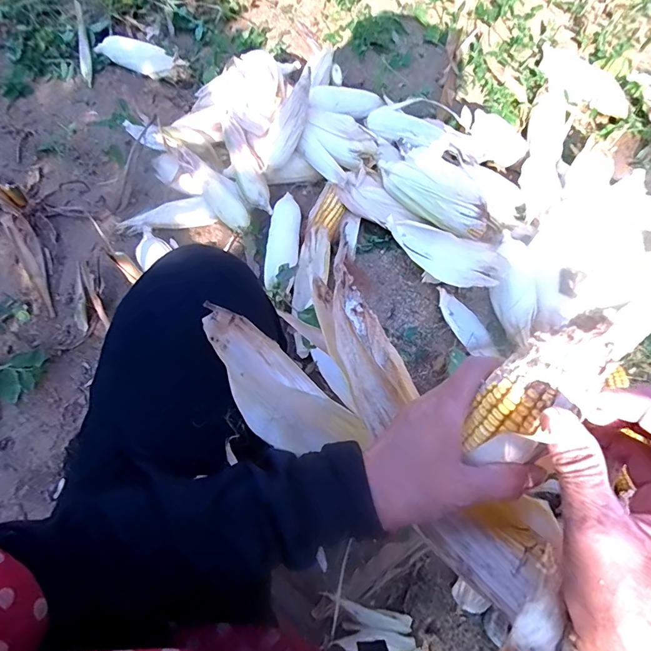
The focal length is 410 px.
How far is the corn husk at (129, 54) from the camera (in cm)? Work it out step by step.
Edge pixels: (98, 43), (170, 71)
True span ≈ 17.4 cm
Apparent span = √((170 − 98)² + (71 − 43)²) = 77 px
Depth = focal length × true span / apparent span = 410 × 17.4 / 77 = 92.6 cm
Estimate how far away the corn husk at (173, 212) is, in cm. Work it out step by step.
Edge pixels: (116, 225), (214, 212)
True span ≈ 18.7 cm
Apparent span = √((214 − 116)² + (225 − 212)²) = 99 px
Depth = focal length × true span / apparent span = 410 × 18.7 / 99 = 77.4 cm
